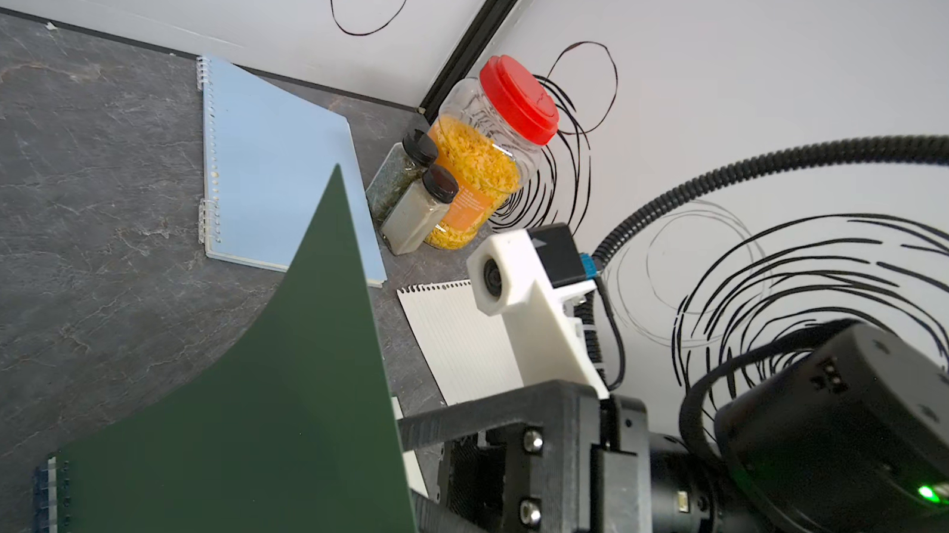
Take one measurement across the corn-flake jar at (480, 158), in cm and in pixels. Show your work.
Actual size ≈ 12.4 cm
Edge pixels: (437, 118), (514, 191)
Size in pixels = √((514 - 437)² + (191 - 118)²) = 106 px
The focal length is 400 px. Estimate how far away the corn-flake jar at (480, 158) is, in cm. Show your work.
Depth = focal length × actual size / size in pixels = 400 × 12.4 / 106 = 46.8 cm
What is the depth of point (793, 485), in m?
0.147
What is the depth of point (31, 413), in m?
0.241
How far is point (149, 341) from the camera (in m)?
0.297
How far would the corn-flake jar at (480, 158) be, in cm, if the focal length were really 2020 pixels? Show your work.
Depth = focal length × actual size / size in pixels = 2020 × 12.4 / 106 = 236.3 cm
